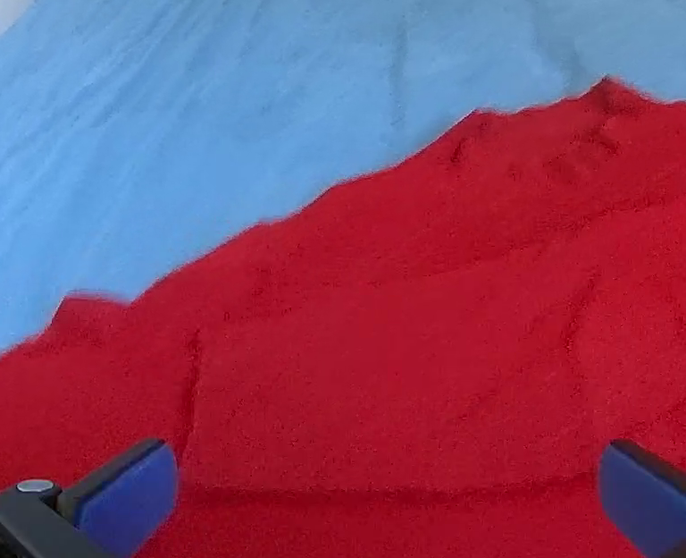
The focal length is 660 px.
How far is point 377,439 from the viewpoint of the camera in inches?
9.31

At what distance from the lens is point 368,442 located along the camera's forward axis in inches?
9.30

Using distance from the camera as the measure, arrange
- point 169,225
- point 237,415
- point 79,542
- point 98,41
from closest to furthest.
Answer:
point 79,542, point 237,415, point 169,225, point 98,41

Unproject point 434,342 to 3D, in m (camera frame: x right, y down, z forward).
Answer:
(0.036, 0.025, 0.261)

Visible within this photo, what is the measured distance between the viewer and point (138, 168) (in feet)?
1.334

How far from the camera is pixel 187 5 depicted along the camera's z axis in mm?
677

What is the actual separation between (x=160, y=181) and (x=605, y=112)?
265 millimetres

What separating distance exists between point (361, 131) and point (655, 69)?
0.193 m

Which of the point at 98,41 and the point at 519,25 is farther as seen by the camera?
the point at 98,41

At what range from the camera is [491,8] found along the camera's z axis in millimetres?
489

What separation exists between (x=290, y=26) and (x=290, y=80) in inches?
4.69

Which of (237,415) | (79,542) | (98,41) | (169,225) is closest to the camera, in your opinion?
(79,542)

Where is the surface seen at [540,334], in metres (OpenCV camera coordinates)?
(0.077, 0.022, 0.252)

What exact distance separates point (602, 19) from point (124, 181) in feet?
1.167

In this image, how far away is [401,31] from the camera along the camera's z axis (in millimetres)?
486

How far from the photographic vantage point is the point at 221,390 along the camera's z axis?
26.2cm

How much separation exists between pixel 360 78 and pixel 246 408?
263mm

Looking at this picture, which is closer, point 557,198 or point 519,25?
point 557,198

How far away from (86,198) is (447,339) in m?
0.253

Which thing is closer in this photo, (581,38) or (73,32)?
(581,38)

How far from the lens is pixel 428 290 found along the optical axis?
11.00 inches

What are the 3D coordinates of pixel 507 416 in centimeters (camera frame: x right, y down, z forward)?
(6.0, 5.0, 23.2)

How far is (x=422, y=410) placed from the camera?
241mm
